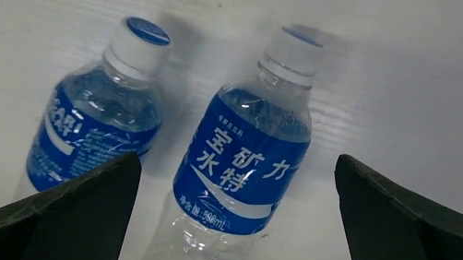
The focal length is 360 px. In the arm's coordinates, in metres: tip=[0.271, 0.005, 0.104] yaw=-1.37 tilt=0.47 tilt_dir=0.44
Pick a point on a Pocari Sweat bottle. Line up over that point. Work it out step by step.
Pocari Sweat bottle: pixel (248, 146)
Going straight down, the gripper lands at: (248, 121)
Error right in the image ≈ 0.001 m
Error up in the image ≈ -0.011 m
Image right, in the arm's axes = (cos(yaw), sin(yaw)) = (cos(-1.37), sin(-1.37)) = (0.199, -0.980)
Image up, in the arm's axes = (-sin(yaw), cos(yaw)) = (0.980, 0.199)
Move = error right * image right + error up * image up = 0.001 * (0.199, -0.980) + (-0.011) * (0.980, 0.199) = (-0.011, -0.003) m
New position = tip + move = (0.271, 0.005) + (-0.011, -0.003) = (0.260, 0.002) m
Distance to move = sqrt((-0.011)^2 + (-0.003)^2) = 0.011 m
Lined up to begin with (within 0.02 m)? 0.011 < 0.02, so yes
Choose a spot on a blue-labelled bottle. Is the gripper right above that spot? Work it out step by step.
Blue-labelled bottle: pixel (103, 112)
Going straight down, the gripper lands at: (248, 121)
Error right in the image ≈ -0.076 m
Error up in the image ≈ 0.002 m
Image right, in the arm's axes = (cos(yaw), sin(yaw)) = (cos(-1.37), sin(-1.37)) = (0.199, -0.980)
Image up, in the arm's axes = (-sin(yaw), cos(yaw)) = (0.980, 0.199)
Move = error right * image right + error up * image up = -0.076 * (0.199, -0.980) + 0.002 * (0.980, 0.199) = (-0.013, 0.075) m
New position = tip + move = (0.271, 0.005) + (-0.013, 0.075) = (0.258, 0.080) m
Distance to move = sqrt((-0.013)^2 + 0.075^2) = 0.076 m
Lined up (within 0.02 m)? 0.076 >= 0.02, so no
